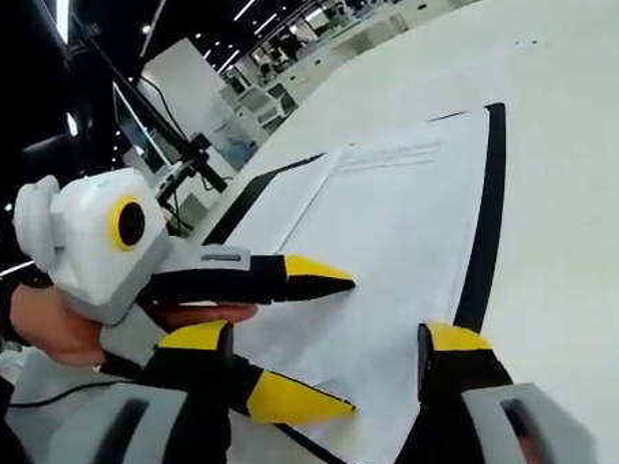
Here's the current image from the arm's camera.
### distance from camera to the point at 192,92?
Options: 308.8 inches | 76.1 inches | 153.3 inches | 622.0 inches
153.3 inches

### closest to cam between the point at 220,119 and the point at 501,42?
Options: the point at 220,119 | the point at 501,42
the point at 501,42

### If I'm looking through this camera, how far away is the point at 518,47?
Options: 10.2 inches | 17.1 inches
10.2 inches

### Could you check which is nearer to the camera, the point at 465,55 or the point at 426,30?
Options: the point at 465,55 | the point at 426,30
the point at 465,55

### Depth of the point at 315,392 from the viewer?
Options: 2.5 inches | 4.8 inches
4.8 inches

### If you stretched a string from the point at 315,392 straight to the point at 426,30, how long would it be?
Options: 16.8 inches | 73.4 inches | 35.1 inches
35.1 inches

